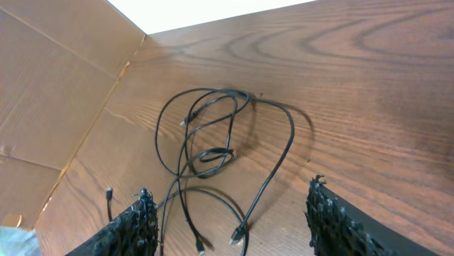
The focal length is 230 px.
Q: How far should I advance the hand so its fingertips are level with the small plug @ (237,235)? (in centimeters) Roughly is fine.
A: 16
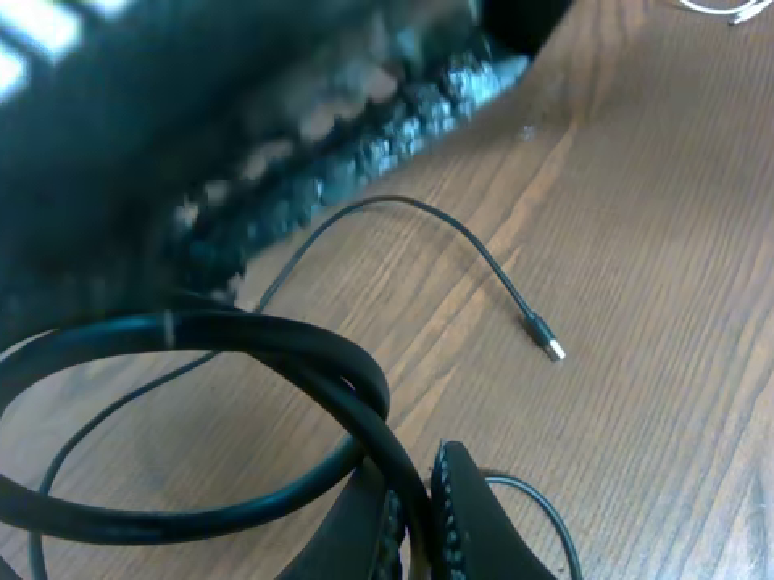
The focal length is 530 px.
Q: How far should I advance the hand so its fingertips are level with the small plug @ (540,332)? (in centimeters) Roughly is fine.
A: 23
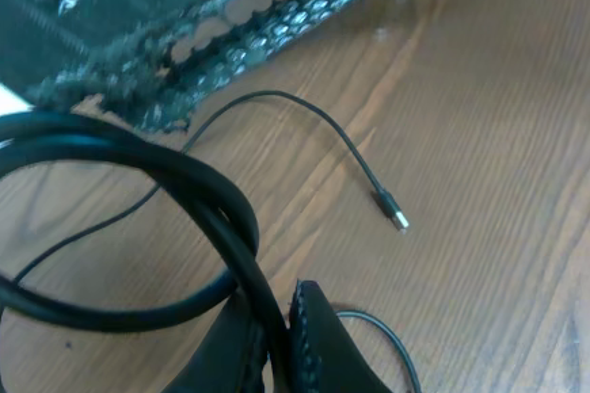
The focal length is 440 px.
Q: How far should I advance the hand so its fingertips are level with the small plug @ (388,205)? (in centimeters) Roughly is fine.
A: 23
